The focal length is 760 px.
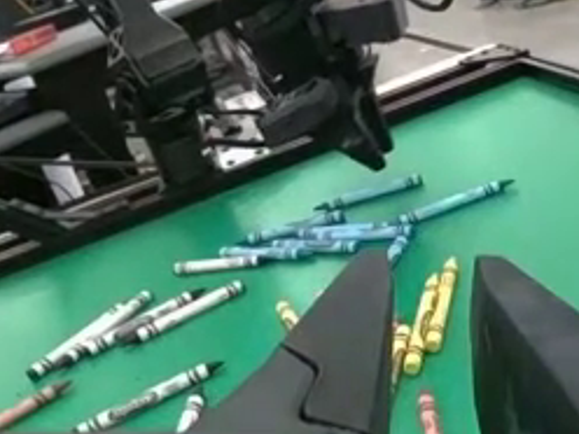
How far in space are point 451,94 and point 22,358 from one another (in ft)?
1.625

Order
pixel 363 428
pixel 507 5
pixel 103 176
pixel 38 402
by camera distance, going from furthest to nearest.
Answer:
pixel 507 5 → pixel 103 176 → pixel 38 402 → pixel 363 428

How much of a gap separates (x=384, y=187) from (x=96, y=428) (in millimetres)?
305

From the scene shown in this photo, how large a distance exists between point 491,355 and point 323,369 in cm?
3.3

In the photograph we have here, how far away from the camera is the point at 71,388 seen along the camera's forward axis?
0.527 meters

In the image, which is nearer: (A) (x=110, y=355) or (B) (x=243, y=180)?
(A) (x=110, y=355)

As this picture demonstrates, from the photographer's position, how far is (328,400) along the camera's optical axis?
6.8 cm

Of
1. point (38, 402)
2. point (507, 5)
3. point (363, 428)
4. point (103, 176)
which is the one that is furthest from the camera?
point (507, 5)

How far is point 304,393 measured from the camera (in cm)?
6.9

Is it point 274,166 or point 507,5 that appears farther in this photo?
point 507,5

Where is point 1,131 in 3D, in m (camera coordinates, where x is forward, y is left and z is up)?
(1.176, 0.424, 0.129)

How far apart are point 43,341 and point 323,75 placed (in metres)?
0.293

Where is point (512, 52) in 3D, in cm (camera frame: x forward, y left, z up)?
(84.0, -25.4, 18.7)

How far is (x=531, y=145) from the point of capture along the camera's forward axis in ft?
2.106

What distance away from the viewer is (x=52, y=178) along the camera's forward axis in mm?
1103

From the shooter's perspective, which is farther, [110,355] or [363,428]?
[110,355]

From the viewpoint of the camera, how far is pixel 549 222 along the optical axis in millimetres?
511

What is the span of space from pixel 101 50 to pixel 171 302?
764 millimetres

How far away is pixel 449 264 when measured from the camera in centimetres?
49.0

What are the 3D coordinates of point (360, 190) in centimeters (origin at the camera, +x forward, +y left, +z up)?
(66.1, -6.3, 2.4)

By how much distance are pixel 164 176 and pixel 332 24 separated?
0.302m

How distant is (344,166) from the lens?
0.741 m

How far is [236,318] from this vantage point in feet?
1.762
